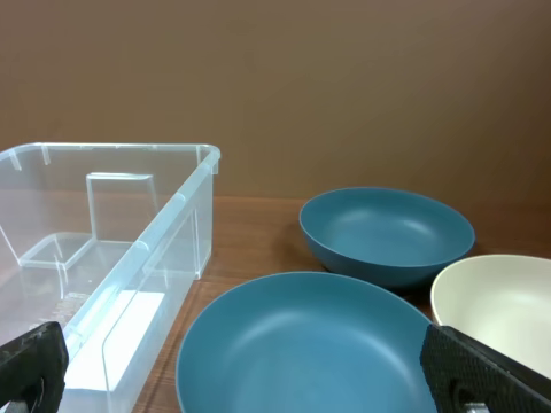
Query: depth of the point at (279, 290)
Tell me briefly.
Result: 34.9 cm, roughly.
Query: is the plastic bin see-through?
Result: yes, it is
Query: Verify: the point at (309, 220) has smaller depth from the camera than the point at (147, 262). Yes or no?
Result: No.
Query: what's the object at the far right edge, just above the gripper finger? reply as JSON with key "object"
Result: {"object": "cream-colored bowl"}
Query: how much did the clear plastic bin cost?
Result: can't tell from a photo
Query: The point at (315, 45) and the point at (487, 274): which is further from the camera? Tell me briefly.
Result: The point at (315, 45), by depth.
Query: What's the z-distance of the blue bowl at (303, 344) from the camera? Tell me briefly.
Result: 33.6 cm, roughly.
